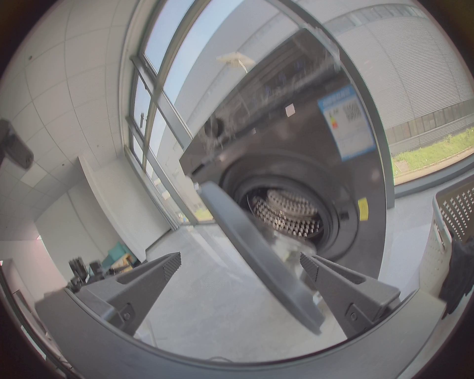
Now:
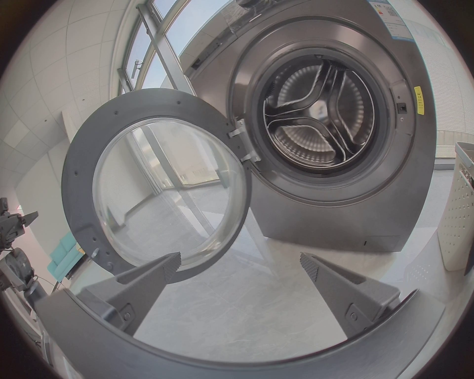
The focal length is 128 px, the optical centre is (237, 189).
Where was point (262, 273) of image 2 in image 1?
[263, 306]
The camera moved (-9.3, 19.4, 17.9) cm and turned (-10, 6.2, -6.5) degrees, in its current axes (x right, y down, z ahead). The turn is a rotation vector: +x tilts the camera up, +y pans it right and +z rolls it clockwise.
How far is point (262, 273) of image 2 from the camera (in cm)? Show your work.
Same point in image 1: (263, 306)
Lens distortion: too large to triangulate
Depth: about 46.1 cm
